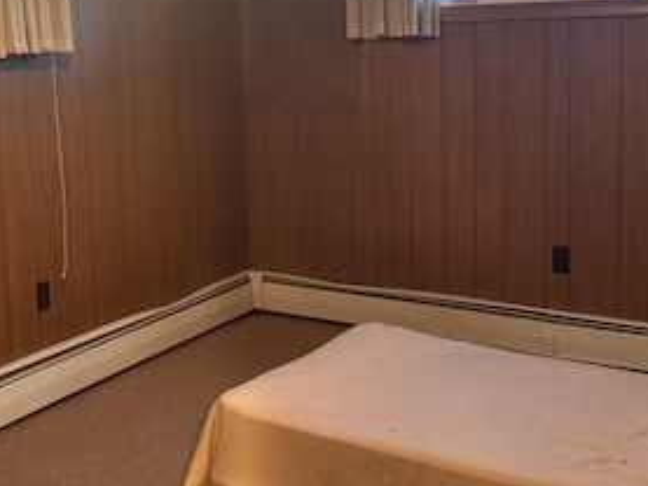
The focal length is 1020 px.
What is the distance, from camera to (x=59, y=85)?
12.5ft

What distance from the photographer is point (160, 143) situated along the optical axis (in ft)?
14.4

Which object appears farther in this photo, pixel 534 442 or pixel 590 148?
pixel 590 148

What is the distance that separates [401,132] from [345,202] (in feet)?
1.45

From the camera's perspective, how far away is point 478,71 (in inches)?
168

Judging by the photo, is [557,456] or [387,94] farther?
[387,94]

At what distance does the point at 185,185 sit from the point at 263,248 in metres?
0.62

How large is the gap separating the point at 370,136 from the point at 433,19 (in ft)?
2.04

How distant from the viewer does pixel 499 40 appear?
13.7 ft

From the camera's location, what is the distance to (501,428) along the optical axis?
2667 millimetres

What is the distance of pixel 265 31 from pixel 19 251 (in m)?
1.67

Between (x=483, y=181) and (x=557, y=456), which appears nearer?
(x=557, y=456)

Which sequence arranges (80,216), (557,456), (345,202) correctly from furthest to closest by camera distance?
1. (345,202)
2. (80,216)
3. (557,456)

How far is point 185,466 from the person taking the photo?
11.1ft

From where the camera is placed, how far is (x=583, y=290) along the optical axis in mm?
4240

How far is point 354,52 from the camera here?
4540 mm

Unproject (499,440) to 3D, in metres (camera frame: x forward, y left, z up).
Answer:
(2.60, -0.43, -0.48)

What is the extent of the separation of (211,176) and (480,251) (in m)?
1.28

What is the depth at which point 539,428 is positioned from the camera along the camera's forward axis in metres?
2.67

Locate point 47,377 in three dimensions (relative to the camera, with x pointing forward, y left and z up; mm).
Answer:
(3835, 1045, -505)

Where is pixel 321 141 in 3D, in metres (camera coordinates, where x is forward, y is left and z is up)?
(4.73, 0.01, 0.48)

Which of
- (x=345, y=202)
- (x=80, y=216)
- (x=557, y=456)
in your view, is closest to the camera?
(x=557, y=456)

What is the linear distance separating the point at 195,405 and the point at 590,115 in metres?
1.91
